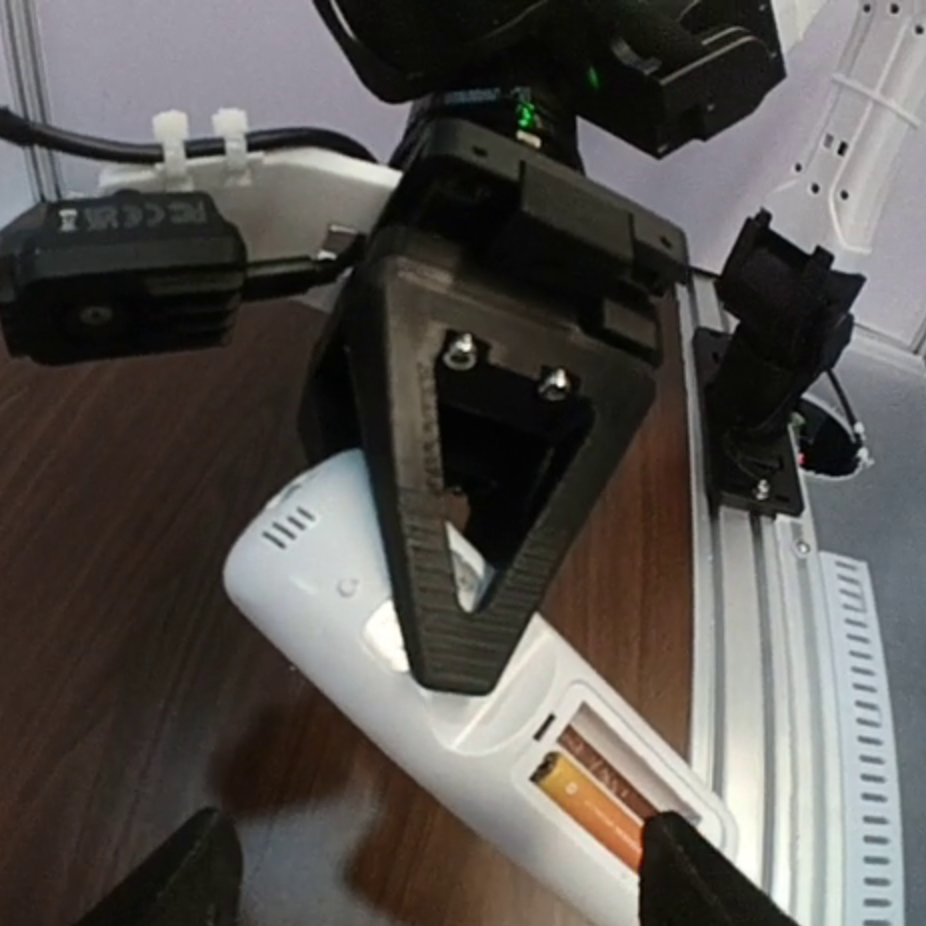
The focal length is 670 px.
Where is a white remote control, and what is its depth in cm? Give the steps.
Pixel: (545, 765)
Endpoints: (413, 775), (550, 627)
Span in the image = sqrt((550 - 413)**2 + (775 - 627)**2) = 202 px
True span ~ 4.1 cm
Distance from the camera = focal length * true span / span in the image = 670 * 4.1 / 202 = 13.6 cm
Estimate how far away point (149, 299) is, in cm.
12.6
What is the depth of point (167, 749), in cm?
27.5
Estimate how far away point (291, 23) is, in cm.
51.8
